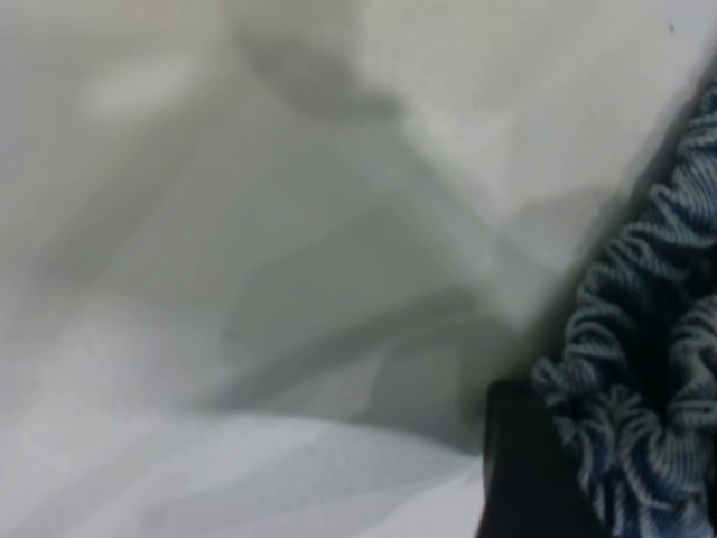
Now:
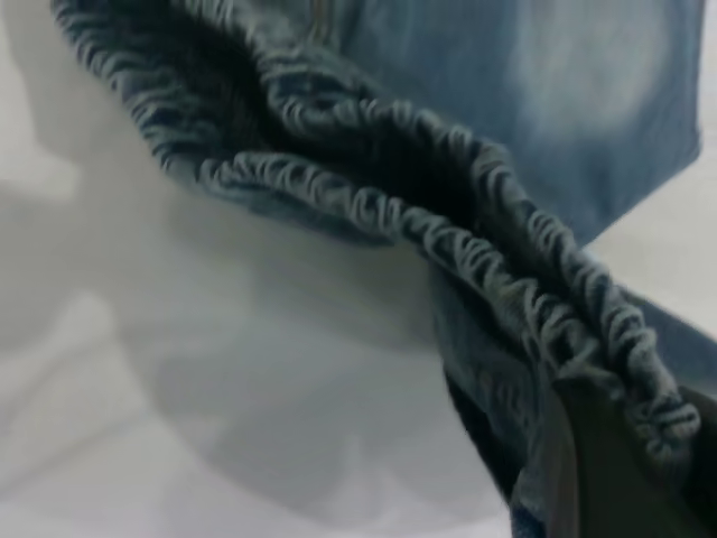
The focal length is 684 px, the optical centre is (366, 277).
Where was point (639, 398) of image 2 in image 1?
on the gripper
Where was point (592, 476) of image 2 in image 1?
on the gripper
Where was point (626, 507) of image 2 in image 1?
on the gripper
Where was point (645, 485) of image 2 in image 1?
on the gripper
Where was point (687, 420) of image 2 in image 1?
on the gripper
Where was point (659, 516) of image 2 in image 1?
on the gripper
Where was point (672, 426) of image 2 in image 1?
on the gripper
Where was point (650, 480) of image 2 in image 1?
on the gripper
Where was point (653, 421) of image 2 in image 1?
on the gripper
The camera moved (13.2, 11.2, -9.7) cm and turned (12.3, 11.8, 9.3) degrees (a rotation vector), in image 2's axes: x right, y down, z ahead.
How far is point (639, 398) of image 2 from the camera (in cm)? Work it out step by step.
In image 1: it moves with the camera, so can't triangulate
Estimated depth ≈ 11.9 cm
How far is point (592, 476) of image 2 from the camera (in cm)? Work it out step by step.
In image 1: it moves with the camera, so can't triangulate
Estimated depth ≈ 9.4 cm
